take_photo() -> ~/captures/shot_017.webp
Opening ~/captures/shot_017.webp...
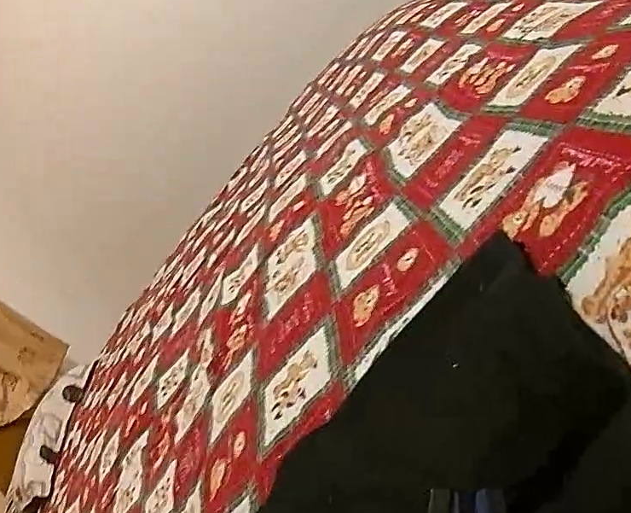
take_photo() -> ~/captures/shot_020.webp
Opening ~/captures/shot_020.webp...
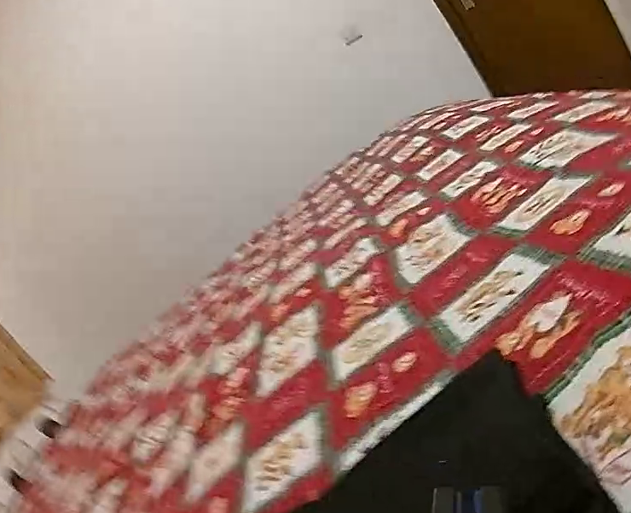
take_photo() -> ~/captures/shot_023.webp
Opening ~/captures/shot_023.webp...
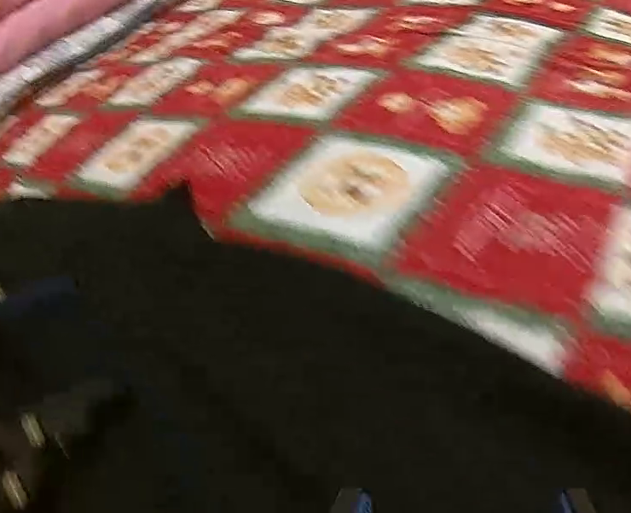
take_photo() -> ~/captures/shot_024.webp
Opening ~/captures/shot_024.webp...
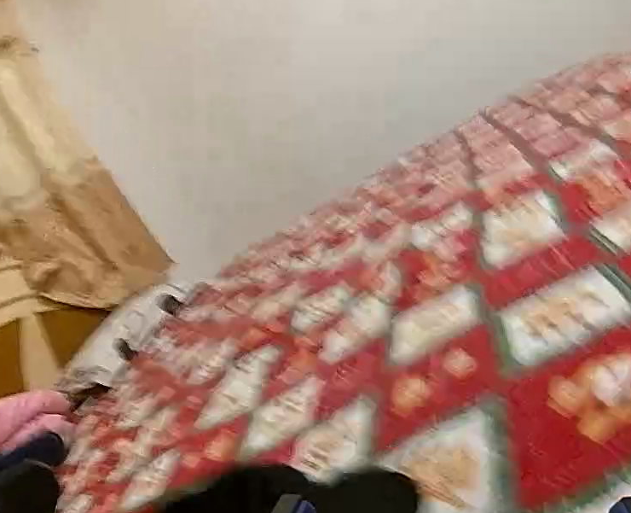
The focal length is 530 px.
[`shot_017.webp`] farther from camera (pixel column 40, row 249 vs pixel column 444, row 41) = Pixel column 40, row 249.
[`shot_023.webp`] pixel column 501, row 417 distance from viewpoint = 0.15m.
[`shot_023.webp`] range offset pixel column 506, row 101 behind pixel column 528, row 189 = 0.07m.
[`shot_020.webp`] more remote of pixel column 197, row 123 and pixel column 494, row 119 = Pixel column 197, row 123.
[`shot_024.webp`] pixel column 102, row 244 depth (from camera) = 1.92m.
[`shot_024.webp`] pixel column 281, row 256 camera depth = 1.23m.
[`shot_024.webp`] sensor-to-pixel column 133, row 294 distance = 1.93m.
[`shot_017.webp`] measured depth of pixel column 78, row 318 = 2.43m.
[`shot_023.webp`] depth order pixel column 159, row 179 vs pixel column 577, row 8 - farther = Pixel column 577, row 8.
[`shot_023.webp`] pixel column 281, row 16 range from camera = 0.57m.
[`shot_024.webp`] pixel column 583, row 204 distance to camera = 0.46m.
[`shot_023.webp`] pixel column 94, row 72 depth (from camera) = 0.61m.
